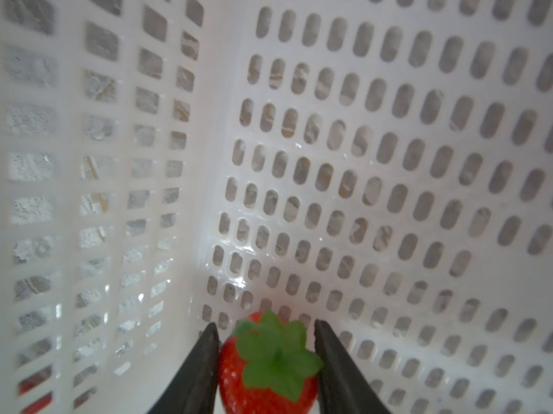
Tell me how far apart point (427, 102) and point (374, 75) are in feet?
0.069

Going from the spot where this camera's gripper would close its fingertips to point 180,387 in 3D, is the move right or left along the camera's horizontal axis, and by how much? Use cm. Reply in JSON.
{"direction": "left", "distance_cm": 2.2}

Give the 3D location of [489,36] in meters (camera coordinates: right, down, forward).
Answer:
(0.070, -0.052, 0.078)

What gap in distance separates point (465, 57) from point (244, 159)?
87 mm

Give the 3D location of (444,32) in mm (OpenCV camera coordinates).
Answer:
(57, -55, 80)

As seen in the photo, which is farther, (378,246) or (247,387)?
(378,246)

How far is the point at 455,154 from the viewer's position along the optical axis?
0.288ft

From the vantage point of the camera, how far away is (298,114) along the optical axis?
0.095m

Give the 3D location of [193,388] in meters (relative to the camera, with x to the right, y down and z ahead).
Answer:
(-0.022, 0.044, 0.060)

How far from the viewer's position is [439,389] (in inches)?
4.34

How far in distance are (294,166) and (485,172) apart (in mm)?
70

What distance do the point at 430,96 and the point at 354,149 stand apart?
30 mm

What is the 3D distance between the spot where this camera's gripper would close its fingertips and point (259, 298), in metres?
0.027

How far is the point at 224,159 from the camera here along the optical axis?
0.345 feet

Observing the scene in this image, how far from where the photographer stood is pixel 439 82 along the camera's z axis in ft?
0.272

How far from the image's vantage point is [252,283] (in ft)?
0.393

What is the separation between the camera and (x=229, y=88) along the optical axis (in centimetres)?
9.8

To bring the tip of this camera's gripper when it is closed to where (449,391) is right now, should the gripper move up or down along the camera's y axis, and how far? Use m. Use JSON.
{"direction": "down", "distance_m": 0.029}

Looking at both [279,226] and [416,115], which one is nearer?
[416,115]

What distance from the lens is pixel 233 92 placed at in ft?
0.322

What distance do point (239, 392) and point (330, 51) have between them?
0.381 ft

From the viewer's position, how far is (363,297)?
0.361ft

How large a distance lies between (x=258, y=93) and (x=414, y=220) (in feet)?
0.266

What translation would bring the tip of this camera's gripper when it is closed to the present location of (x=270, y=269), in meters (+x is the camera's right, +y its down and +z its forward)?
(-0.001, -0.021, 0.020)
